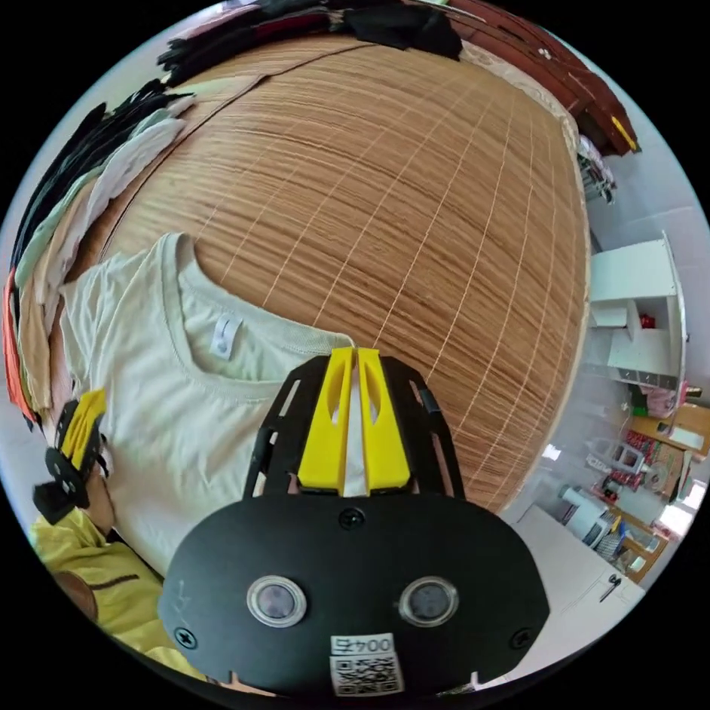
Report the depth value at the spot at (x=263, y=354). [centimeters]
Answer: I'd say 18.1 centimeters.
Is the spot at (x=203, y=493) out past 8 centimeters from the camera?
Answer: yes
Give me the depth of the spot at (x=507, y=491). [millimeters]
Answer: Around 232 millimeters.
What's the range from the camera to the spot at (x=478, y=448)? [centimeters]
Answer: It's roughly 21.7 centimeters from the lens.
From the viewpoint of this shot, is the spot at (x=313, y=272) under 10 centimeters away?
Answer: no
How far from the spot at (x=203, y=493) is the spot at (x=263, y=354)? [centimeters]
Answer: That's roughly 20.2 centimeters.
